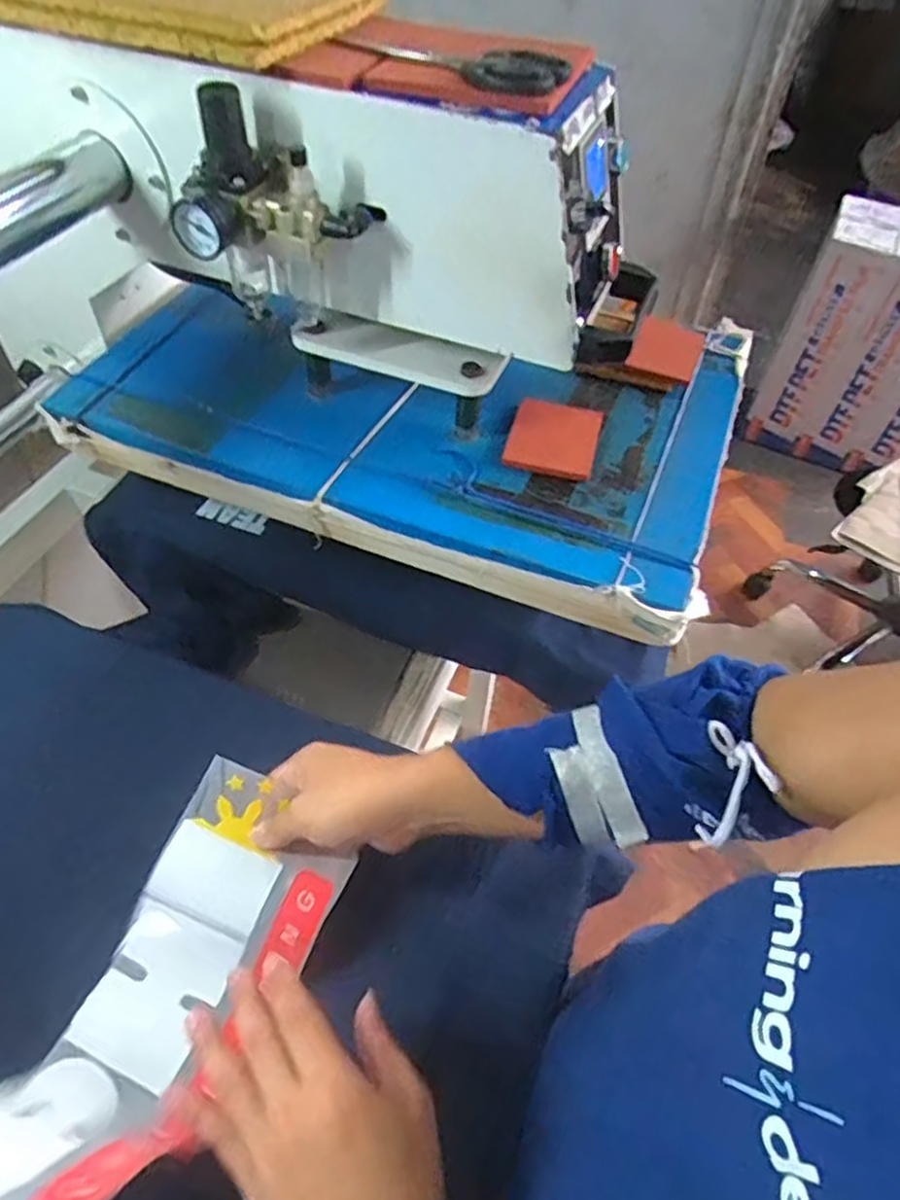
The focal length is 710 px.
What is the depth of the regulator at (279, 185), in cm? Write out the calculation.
Edges: (197, 87), (368, 231)
Actual size ~ 16.4 cm
Size in pixels = sqrt((368 - 197)**2 + (231 - 87)**2) = 224 px
Depth = focal length * actual size / size in pixels = 710 * 16.4 / 224 = 52.0 cm
